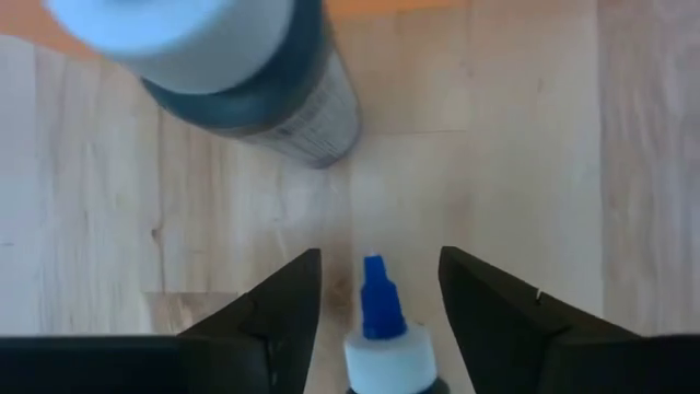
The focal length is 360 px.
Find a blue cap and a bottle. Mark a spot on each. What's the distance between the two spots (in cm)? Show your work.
Blue cap: pixel (383, 317), depth ≈ 10.6 cm
Bottle: pixel (389, 356), depth ≈ 10.1 cm
Difference in the image plane ≈ 0.9 cm
Depth difference = 10.6 - 10.1 = 0.5 cm
Distance = √(difference in the image plane² + depth difference²) = √(0.9² + 0.5²) = 1.0 cm
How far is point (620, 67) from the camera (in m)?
0.12
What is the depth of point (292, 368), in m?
0.07
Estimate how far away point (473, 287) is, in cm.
8.3
